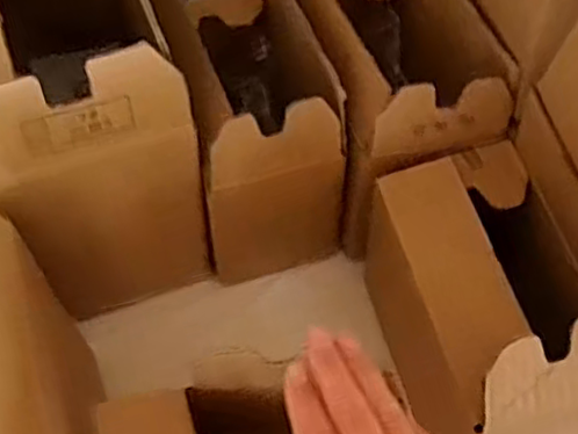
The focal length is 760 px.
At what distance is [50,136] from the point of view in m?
0.414

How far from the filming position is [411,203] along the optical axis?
0.469m

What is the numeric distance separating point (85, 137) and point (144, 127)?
33 mm

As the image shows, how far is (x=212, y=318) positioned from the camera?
1.913 feet

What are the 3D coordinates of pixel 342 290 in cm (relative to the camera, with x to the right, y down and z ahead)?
(4.1, 5.7, 57.9)

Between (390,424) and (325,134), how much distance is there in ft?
0.697

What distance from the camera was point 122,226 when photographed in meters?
0.506

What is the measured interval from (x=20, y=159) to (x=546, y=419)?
313mm

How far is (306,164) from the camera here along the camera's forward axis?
491mm

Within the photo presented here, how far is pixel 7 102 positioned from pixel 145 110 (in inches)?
2.80

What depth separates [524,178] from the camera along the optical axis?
1.578ft

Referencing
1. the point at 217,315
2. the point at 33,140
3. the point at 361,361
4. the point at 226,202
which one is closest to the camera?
the point at 361,361

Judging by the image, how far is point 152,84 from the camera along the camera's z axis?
0.414 meters

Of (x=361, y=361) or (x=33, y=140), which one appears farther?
(x=33, y=140)

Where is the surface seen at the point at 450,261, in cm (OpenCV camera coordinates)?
(9.3, 2.7, 44.0)

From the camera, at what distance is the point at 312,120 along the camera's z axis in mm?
466

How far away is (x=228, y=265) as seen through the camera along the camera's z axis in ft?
1.818

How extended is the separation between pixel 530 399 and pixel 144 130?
0.253m

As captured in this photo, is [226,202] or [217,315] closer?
[226,202]

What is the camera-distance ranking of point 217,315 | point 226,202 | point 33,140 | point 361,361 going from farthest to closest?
point 217,315 → point 226,202 → point 33,140 → point 361,361

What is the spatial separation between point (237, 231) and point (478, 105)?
0.177m

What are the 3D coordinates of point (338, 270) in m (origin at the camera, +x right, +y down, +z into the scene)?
(0.038, 0.043, 0.593)

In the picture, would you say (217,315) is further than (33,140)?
Yes
